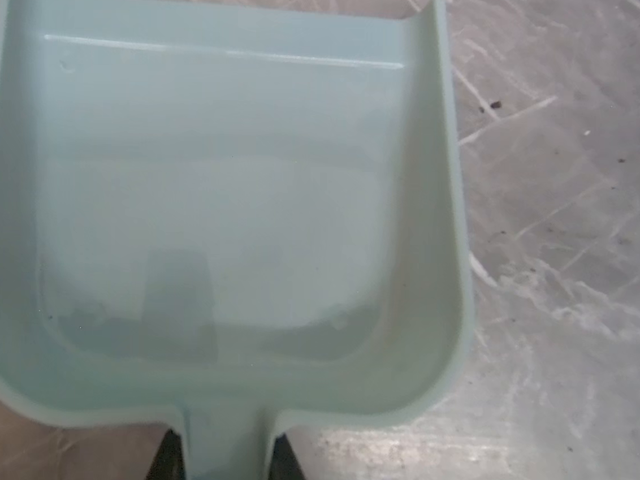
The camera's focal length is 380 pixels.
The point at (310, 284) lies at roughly 4.6 inches from the camera.
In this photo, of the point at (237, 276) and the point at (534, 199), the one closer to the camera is the point at (237, 276).
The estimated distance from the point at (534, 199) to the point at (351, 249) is 2.7 inches.
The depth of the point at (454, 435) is 5.6 inches.
